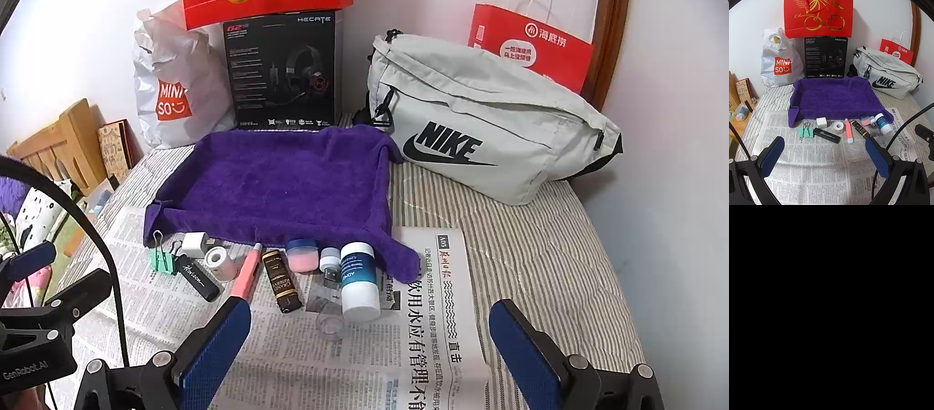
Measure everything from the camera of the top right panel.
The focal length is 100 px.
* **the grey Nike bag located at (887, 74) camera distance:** 40.4 cm
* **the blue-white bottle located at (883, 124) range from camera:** 27.6 cm
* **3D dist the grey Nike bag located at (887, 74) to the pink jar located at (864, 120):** 27.9 cm
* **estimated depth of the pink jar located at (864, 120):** 29.5 cm
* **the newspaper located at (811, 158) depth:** 21.3 cm
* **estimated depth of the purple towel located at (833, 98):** 39.6 cm
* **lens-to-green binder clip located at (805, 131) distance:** 26.1 cm
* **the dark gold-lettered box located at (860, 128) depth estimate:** 28.4 cm
